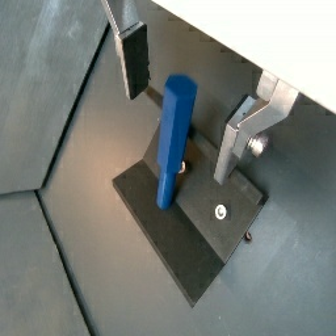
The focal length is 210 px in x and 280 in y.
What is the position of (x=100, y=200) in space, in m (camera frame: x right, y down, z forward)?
(-0.086, 0.033, 0.275)

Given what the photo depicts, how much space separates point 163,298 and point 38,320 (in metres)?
0.172

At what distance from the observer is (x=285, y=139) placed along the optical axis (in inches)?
6.60

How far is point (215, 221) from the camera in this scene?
0.608 feet

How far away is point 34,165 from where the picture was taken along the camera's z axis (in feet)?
1.088

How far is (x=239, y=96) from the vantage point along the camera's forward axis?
189 mm

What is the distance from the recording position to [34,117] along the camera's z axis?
1.021 feet

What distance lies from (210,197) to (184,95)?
0.292ft

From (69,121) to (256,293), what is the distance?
30.9 centimetres

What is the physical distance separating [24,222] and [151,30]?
0.294 m

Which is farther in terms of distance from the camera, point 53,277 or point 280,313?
point 53,277

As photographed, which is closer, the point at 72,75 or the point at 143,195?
the point at 143,195

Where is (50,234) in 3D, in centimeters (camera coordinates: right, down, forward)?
(-17.9, 7.9, 31.9)

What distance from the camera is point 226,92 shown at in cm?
19.7

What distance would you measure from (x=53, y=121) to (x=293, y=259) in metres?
0.332

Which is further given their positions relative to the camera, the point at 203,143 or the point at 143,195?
the point at 143,195

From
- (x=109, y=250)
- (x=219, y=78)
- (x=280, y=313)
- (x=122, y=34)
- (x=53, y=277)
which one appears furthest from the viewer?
(x=53, y=277)

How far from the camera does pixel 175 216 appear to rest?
0.198 m

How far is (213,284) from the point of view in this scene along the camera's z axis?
189mm

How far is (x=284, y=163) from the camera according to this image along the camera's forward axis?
16.7 cm

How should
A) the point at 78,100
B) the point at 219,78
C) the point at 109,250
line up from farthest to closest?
the point at 78,100, the point at 109,250, the point at 219,78

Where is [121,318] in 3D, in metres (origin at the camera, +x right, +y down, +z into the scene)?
(-0.051, 0.134, 0.242)
